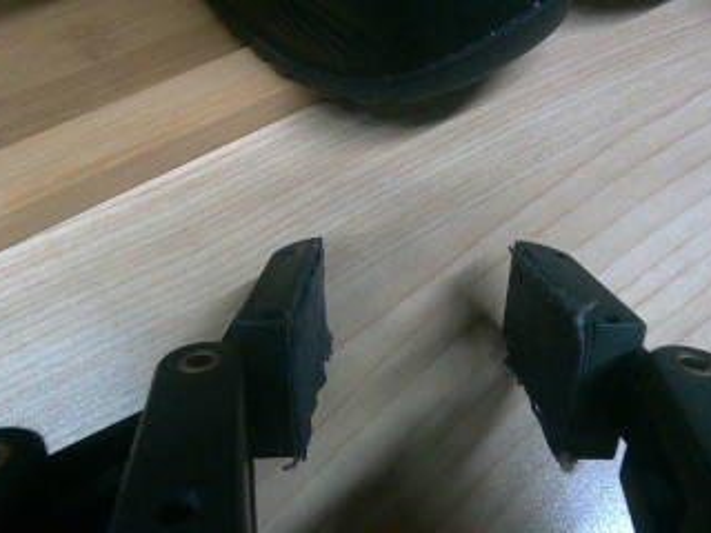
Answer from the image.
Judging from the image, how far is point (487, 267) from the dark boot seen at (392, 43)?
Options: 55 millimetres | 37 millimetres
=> 55 millimetres
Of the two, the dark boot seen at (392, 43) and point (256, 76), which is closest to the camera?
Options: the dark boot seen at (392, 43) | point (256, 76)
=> the dark boot seen at (392, 43)
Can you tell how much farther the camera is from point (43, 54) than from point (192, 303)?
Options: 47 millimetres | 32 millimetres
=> 32 millimetres
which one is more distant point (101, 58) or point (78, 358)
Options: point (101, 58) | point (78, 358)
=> point (101, 58)
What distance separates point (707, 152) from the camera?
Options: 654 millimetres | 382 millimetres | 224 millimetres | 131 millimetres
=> 131 millimetres
